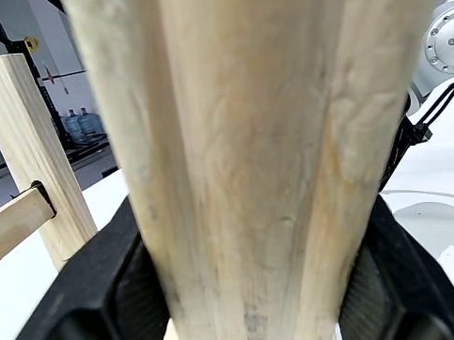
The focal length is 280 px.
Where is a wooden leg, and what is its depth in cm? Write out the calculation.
Pixel: (11, 102)
Opposite edges: (8, 167), (61, 145)
Size in pixels = sqrt((61 - 8)^2 + (167 - 145)^2) = 57 px
Actual size: about 4.1 cm
Distance = focal length * actual size / size in pixels = 280 * 4.1 / 57 = 20.1 cm
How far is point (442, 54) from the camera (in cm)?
25.9
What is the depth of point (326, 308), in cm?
6.7
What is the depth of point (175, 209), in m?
0.055
